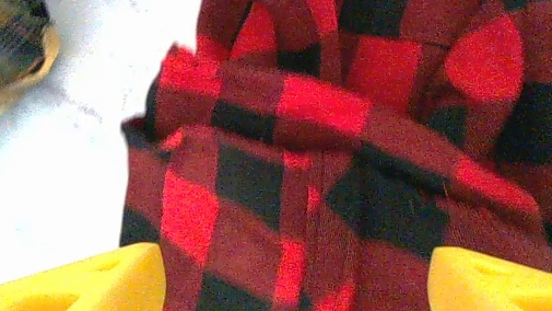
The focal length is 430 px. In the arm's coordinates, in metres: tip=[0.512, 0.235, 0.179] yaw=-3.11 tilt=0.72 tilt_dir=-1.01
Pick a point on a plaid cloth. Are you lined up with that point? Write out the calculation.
Plaid cloth: pixel (421, 25)
Going straight down, the gripper lands at: (394, 223)
Offset right in the image: about 0.010 m
Offset up in the image: about 0.102 m
Image right, in the arm's axes = (cos(yaw), sin(yaw)) = (cos(-3.11), sin(-3.11)) = (-1.000, -0.032)
Image up, in the arm's axes = (-sin(yaw), cos(yaw)) = (0.032, -1.000)
Move = offset right * image right + offset up * image up = 0.010 * (-1.000, -0.032) + 0.102 * (0.032, -1.000) = (-0.007, -0.102) m
New position = tip + move = (0.512, 0.235) + (-0.007, -0.102) = (0.505, 0.133) m
Length of the move = sqrt((-0.007)^2 + (-0.102)^2) = 0.102 m
Lined up (within 0.02 m)? 0.102 >= 0.02, so no
